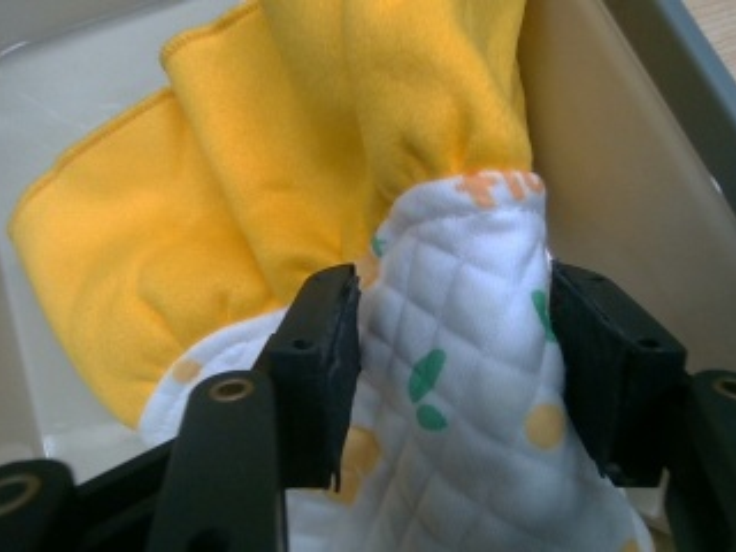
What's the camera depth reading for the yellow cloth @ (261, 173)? About 12.7 cm.
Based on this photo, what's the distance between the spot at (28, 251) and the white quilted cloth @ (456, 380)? My estimate is 13.6 cm.
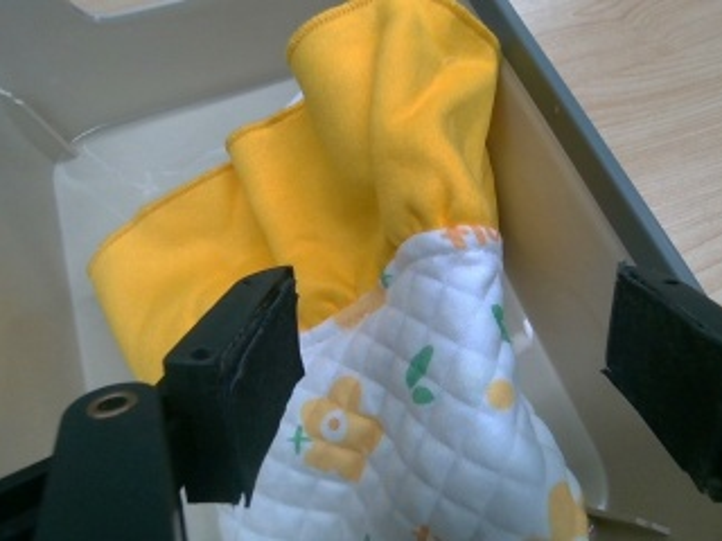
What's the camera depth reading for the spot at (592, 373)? About 16.4 cm.
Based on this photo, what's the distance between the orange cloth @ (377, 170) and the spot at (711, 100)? My estimate is 22.1 cm.
